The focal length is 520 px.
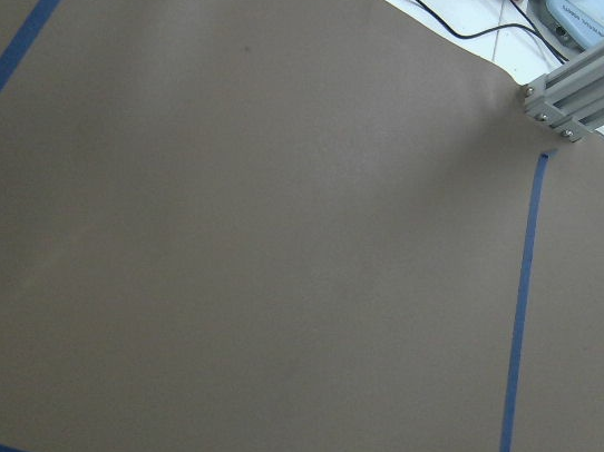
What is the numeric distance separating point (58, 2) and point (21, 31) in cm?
3.1

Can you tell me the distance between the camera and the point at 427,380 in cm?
35.4

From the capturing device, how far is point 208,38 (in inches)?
14.09

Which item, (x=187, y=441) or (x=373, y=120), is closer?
(x=187, y=441)

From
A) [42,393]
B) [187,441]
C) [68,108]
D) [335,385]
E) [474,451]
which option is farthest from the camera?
[474,451]

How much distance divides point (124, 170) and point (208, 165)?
52 millimetres

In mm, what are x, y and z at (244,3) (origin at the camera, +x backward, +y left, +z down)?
(-378, 42, -162)

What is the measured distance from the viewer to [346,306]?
1.134 feet

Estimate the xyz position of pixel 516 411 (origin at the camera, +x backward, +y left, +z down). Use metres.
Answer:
(-0.378, -0.157, 0.136)

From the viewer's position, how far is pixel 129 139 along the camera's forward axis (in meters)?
0.315

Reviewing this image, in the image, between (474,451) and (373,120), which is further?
(373,120)

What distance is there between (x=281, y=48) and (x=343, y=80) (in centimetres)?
5.4

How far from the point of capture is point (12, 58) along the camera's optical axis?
0.299 metres

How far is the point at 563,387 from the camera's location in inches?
15.89

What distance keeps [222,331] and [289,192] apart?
104mm

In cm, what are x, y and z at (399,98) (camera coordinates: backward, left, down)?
(-41.7, -7.8, -10.3)

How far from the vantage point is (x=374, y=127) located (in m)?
0.398

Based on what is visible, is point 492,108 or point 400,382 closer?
point 400,382

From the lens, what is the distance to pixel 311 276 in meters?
0.341

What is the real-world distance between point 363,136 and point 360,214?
0.063 metres

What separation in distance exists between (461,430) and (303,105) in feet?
0.830

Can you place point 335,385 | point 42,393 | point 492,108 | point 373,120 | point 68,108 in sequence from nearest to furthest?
point 42,393
point 68,108
point 335,385
point 373,120
point 492,108

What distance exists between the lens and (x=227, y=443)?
0.292 m
